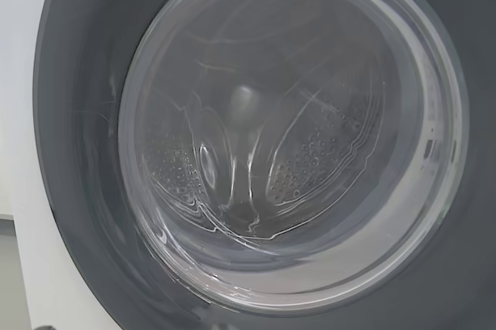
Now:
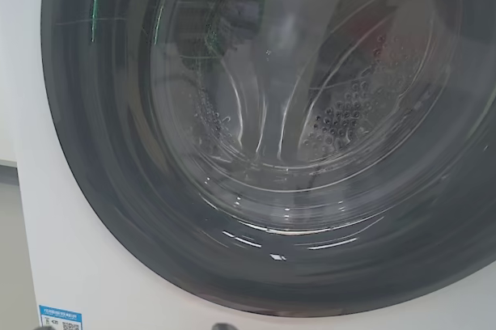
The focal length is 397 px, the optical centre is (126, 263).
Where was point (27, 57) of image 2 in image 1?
[17, 134]
